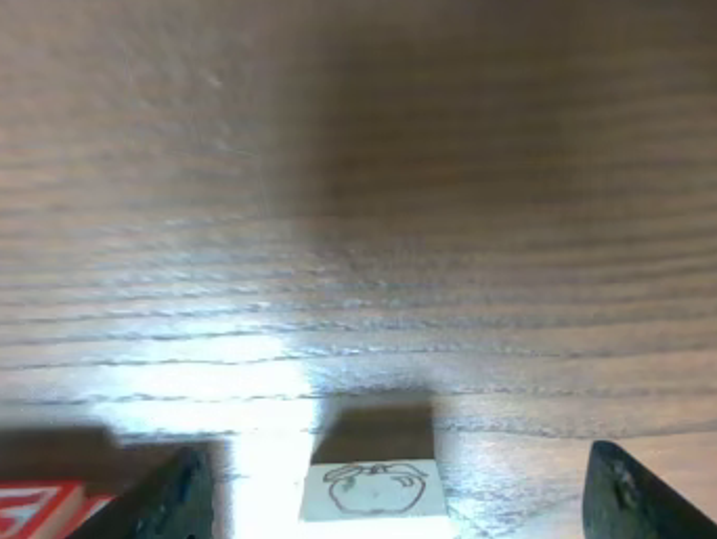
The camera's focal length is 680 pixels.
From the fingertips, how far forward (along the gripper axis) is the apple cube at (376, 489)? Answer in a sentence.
Only counting the approach direction, the apple cube at (376, 489) is forward of the fingertip plane by 4.0 cm.
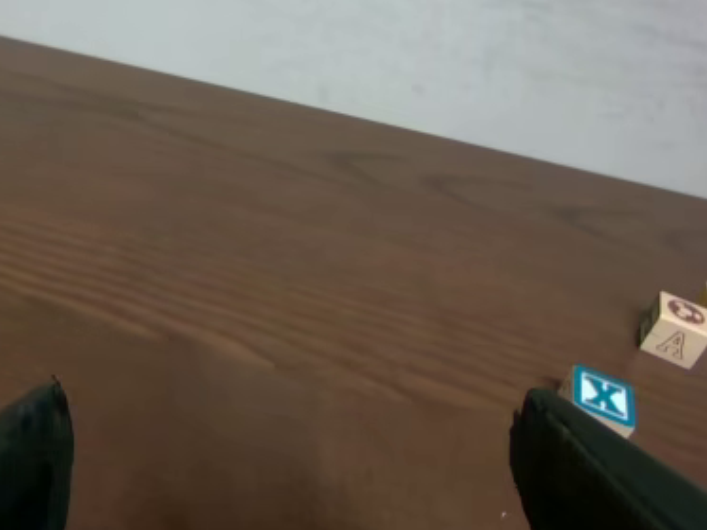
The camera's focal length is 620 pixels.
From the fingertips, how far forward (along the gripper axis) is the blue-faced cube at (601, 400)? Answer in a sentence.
Only counting the approach direction, the blue-faced cube at (601, 400) is forward of the fingertip plane by 15.5 cm.
